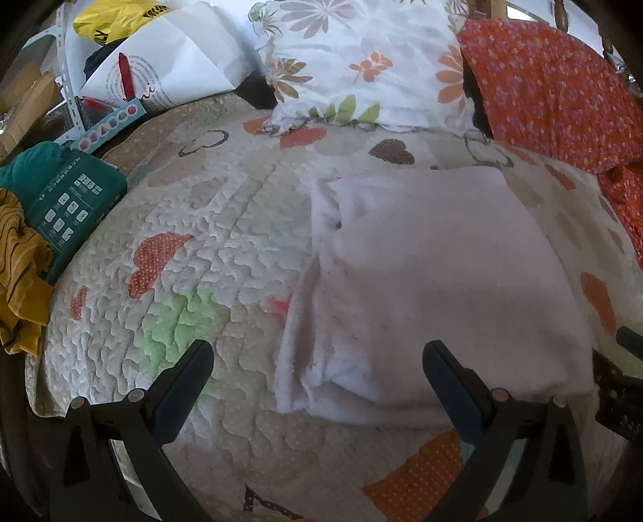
Input: From the viewpoint of this shot, is point (350,286) under 0.1 m away?
Output: No.
Input: What's the difference between how far point (159,101) is and how far point (491,431) is from the camera? Tell me briefly.
Output: Around 0.374 m deeper.
Input: Camera-to-point (297,259) range? Answer in a sentence.
Output: I'd say 0.222 m.
Input: Where along the depth axis is point (148,182), counting from the camera? Tell me briefly.
Output: 0.332 m or so.
Input: point (283,137) or point (304,347) nearer to camera
Answer in a sentence.
Output: Pretty sure it's point (304,347).
Input: Distance, point (283,137) to point (350,286)? Tell me briefly.
Output: Roughly 0.351 m.
Input: how far away is point (297,259) from point (304,347)
Tell me briefly.
Output: Estimated: 0.095 m.
